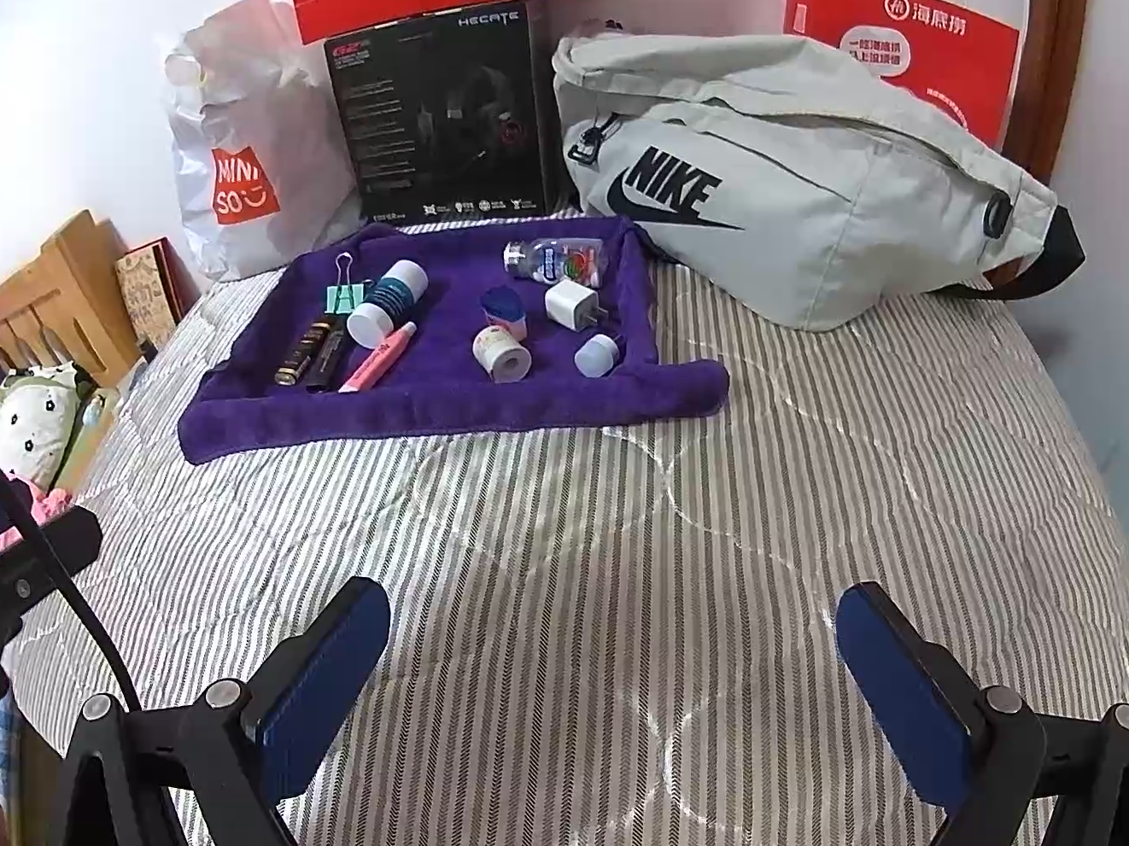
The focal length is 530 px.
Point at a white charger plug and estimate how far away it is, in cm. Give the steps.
Position in the image: (569, 302)
Endpoints: (546, 293), (596, 316)
Size in pixels = sqrt((596 - 546)^2 + (316 - 293)^2) = 55 px
True size ≈ 4.0 cm
Depth = focal length * true size / size in pixels = 530 * 4.0 / 55 = 38.5 cm
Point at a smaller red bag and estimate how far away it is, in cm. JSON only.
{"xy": [903, 49], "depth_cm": 32.6}
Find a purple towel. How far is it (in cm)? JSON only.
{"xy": [398, 411], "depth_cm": 30.7}
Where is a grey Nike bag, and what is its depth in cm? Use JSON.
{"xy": [783, 194], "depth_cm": 31.3}
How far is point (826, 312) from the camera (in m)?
0.363
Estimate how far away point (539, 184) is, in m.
0.486
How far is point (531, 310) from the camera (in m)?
0.397
